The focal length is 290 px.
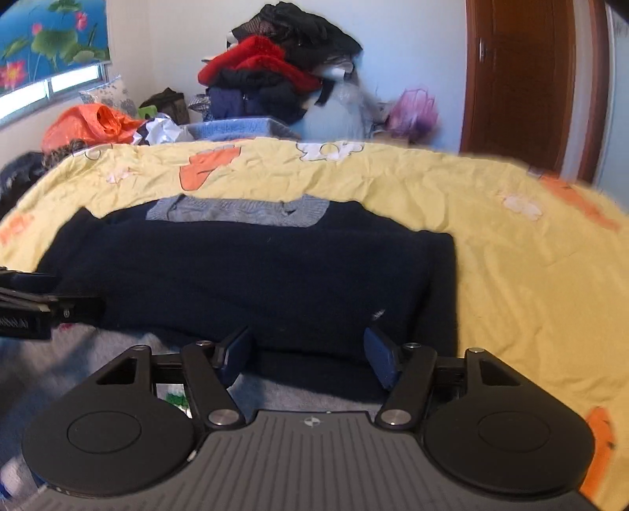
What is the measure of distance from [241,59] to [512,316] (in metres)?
1.622

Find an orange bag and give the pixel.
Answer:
(91, 122)

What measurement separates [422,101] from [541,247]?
1.652 meters

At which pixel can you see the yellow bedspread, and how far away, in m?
(530, 275), 0.195 m

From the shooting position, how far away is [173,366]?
0.268 feet

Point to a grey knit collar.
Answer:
(240, 210)

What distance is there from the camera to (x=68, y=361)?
0.480 ft

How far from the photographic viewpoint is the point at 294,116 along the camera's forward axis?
4.735 ft

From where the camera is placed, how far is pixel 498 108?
1542mm

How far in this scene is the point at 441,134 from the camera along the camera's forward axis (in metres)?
1.836

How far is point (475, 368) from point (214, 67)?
5.978ft

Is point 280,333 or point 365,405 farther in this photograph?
point 280,333

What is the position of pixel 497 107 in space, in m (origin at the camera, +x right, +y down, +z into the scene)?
(1.320, -1.102, 1.538)

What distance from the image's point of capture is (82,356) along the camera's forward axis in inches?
5.92

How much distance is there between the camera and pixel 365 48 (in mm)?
1617

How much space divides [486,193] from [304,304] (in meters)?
0.287

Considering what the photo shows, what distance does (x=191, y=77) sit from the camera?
2037 millimetres

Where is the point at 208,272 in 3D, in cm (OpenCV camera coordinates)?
(-7.0, 0.7, 19.2)

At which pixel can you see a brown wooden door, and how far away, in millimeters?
(523, 79), 1334 millimeters

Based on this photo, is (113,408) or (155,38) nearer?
(113,408)

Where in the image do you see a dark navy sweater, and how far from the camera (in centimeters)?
[256,271], 19.3 centimeters

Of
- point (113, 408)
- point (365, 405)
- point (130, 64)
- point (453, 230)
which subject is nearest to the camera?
point (113, 408)
